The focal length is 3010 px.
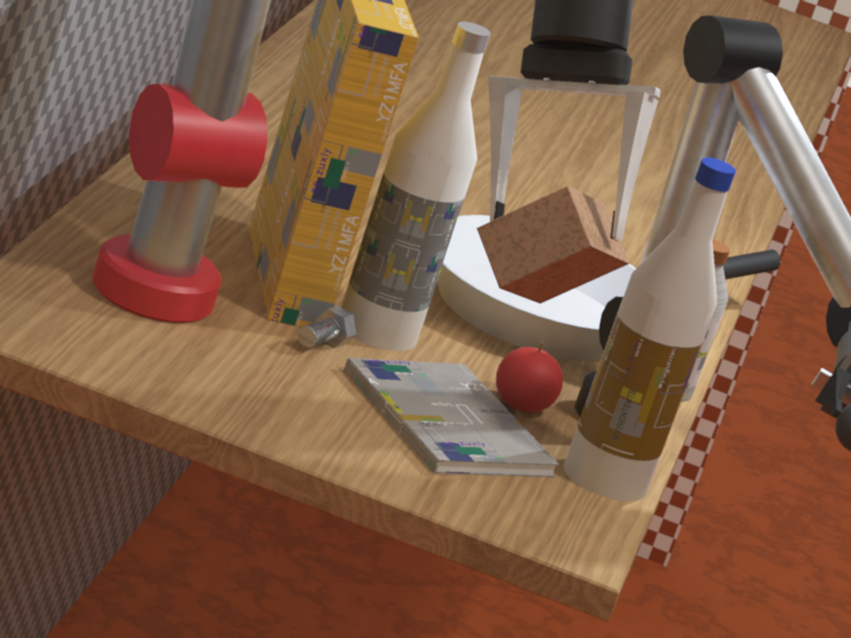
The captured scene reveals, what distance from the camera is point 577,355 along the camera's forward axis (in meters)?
2.82

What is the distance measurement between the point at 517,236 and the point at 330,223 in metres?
0.58

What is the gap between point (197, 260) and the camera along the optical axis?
2.65 meters

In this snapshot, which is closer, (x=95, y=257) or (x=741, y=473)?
(x=95, y=257)

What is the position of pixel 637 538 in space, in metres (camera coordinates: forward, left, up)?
(2.516, -0.177, -0.184)

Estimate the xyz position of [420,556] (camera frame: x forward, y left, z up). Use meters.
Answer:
(4.327, 0.007, -0.341)

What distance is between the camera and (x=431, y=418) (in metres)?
2.58

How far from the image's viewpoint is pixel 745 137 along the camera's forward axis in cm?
362.2

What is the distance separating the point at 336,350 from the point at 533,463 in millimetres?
231

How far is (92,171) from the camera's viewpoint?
3.16m

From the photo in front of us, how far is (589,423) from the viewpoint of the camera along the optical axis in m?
2.56

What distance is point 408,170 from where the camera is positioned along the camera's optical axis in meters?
2.66

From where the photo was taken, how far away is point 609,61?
6.994 ft

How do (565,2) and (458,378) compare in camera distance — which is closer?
(565,2)

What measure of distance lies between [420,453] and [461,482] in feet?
0.15

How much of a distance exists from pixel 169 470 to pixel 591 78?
7.157ft

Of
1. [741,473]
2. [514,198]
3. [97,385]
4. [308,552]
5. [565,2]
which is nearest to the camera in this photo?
[565,2]
